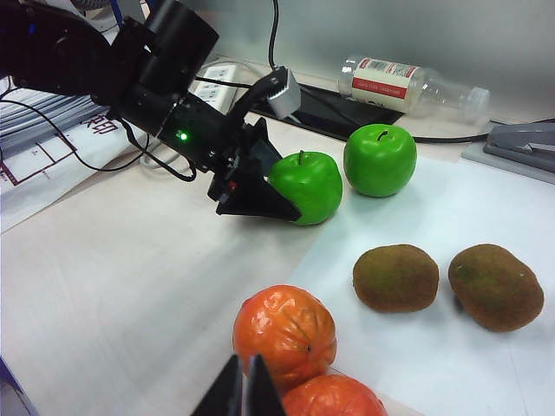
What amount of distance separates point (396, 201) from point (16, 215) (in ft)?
1.604

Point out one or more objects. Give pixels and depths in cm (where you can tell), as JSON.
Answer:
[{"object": "white paper sheet", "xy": [408, 209], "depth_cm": 43.7}, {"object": "clear plastic bottle", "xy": [409, 87]}]

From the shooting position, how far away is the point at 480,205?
0.424m

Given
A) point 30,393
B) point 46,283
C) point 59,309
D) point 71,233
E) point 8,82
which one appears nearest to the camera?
point 30,393

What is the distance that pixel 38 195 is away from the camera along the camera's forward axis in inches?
21.24

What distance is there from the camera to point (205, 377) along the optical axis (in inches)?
12.89

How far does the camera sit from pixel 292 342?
269 mm

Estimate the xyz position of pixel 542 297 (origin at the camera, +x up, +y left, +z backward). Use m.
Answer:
(-0.068, -0.196, -0.298)

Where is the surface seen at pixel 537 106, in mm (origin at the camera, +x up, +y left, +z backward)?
(129, -325, -505)

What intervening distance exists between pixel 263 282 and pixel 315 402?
16.8cm

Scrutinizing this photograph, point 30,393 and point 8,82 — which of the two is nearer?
point 30,393

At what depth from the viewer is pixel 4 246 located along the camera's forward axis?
0.489 metres

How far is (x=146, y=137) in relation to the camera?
0.592 metres

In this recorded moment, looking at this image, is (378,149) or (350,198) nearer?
(378,149)

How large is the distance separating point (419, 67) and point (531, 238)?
28.2 centimetres

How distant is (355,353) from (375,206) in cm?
17.8

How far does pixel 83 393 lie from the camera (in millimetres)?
334

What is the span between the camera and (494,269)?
305mm
